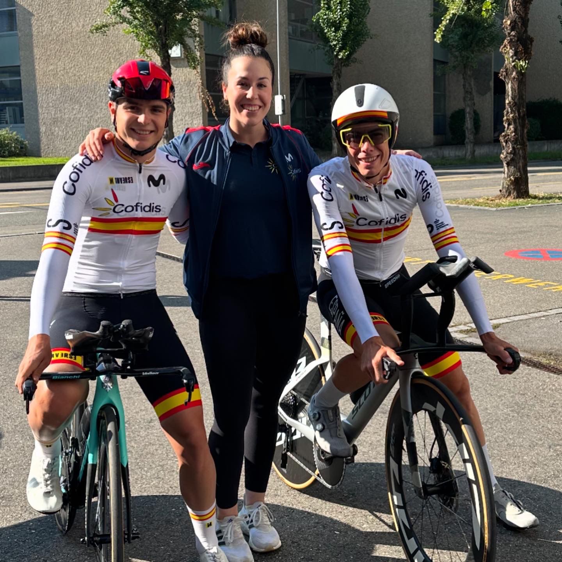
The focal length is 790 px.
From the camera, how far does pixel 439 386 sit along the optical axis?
2889 mm

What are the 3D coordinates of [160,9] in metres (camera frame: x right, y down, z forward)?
(-4.36, -9.84, 28.50)

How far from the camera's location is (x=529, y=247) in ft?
37.6

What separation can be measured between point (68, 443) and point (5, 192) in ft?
77.8

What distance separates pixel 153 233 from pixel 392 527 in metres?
1.75

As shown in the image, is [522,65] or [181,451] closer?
[181,451]

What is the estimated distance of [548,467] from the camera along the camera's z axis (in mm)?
4188

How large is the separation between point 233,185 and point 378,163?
0.62 m

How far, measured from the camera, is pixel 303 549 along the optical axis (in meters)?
3.47

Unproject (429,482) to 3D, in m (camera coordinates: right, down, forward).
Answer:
(0.60, 0.81, 3.14)

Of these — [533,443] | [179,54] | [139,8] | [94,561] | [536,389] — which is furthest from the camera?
[179,54]

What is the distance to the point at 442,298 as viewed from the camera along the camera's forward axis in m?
2.99

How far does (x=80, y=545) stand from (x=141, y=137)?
1.82 metres

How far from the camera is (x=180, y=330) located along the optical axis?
289 inches

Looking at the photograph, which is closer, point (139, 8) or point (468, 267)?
point (468, 267)

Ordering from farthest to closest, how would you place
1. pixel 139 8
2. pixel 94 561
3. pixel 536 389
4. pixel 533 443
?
1. pixel 139 8
2. pixel 536 389
3. pixel 533 443
4. pixel 94 561

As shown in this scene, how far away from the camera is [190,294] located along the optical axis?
11.0 ft

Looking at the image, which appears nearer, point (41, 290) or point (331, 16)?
point (41, 290)

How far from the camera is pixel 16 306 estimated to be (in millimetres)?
8500

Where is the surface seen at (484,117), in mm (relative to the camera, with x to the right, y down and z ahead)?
(12207, -9796, 47094)

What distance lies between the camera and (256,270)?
3279 millimetres

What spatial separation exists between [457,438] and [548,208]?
46.8 ft

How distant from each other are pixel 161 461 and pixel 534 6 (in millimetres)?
54145
